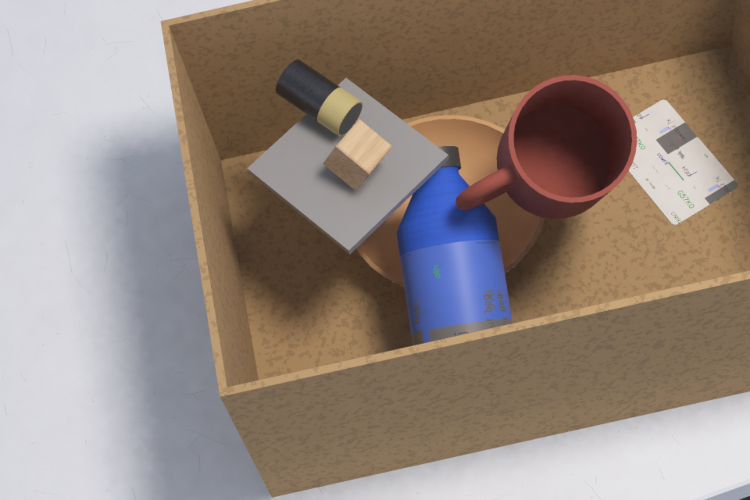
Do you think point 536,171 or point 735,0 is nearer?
point 536,171

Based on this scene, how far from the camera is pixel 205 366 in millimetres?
1134

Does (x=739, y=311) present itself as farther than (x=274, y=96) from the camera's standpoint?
No

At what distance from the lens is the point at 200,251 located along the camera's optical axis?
97.9cm

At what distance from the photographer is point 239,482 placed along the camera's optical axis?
1093mm

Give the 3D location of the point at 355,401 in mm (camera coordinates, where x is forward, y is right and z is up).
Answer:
(977, -11, -88)

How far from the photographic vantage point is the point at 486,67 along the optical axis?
116.4cm

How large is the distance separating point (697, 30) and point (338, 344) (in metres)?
0.331

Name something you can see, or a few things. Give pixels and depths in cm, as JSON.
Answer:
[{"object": "battery", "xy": [319, 98], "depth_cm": 104.7}, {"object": "mug", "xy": [560, 149], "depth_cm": 107.2}]

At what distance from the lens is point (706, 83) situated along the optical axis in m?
1.186

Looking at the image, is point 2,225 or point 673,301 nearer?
point 673,301

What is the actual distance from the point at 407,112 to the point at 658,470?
311 mm

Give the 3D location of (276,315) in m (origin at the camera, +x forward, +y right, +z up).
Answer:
(1.142, -0.066, -0.044)

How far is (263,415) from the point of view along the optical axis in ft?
3.180

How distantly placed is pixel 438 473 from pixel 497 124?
0.260 meters

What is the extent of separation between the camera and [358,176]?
3.366 ft

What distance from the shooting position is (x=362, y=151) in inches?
40.21

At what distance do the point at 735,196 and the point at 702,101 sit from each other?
0.078 metres
